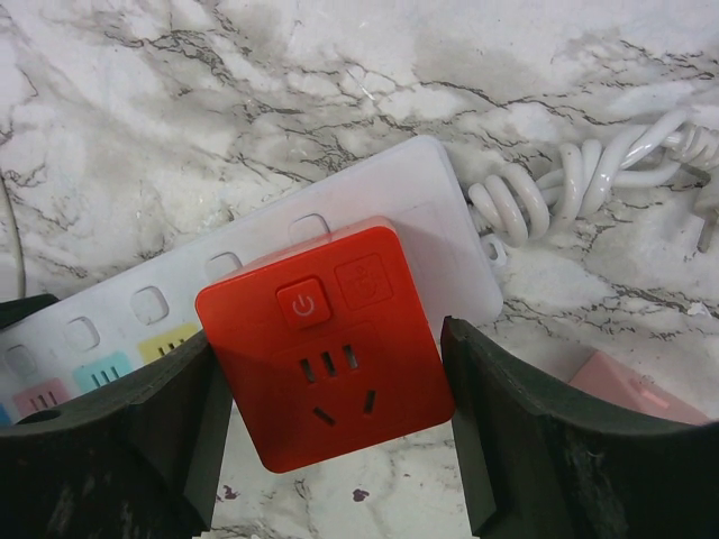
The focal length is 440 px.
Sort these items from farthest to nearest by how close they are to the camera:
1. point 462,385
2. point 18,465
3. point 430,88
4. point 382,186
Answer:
point 430,88 > point 382,186 > point 462,385 > point 18,465

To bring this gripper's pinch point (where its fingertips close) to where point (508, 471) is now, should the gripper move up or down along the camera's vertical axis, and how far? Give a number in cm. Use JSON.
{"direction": "down", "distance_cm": 1.7}

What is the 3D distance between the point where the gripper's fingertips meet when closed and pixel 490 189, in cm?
7.3

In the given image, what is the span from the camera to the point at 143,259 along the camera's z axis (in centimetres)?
23.3

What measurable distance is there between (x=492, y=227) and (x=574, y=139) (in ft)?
0.179

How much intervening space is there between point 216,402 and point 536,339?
0.148m

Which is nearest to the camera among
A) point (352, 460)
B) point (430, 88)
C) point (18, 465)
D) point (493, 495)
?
point (18, 465)

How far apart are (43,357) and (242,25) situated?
18.4 centimetres

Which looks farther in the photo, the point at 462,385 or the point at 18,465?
the point at 462,385

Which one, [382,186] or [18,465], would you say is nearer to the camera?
[18,465]

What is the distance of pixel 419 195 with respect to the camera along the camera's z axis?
6.33 inches

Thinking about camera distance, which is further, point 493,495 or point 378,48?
point 378,48

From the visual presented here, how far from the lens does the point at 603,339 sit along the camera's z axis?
19.7 centimetres

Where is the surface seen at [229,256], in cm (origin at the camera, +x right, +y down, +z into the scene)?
(-5.5, -0.7, 18.1)

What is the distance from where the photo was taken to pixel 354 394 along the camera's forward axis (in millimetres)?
121

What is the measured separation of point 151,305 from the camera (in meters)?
0.194

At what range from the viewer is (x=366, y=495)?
24.0 centimetres

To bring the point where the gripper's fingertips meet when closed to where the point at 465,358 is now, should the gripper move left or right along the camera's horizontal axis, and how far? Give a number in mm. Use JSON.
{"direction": "right", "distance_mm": 32}

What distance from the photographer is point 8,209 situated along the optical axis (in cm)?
24.2

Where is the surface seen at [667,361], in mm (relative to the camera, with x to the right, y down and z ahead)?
(136, 39, 194)

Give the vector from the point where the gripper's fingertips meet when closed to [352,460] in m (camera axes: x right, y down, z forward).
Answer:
(0.000, 0.082, 0.087)

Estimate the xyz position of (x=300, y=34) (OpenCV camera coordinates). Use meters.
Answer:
(-0.027, -0.105, 0.192)

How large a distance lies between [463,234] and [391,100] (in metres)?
0.071

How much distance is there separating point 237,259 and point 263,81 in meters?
0.085

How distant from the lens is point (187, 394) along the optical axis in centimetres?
9.7

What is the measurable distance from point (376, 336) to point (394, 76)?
12.4 cm

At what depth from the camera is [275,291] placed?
11.7 cm
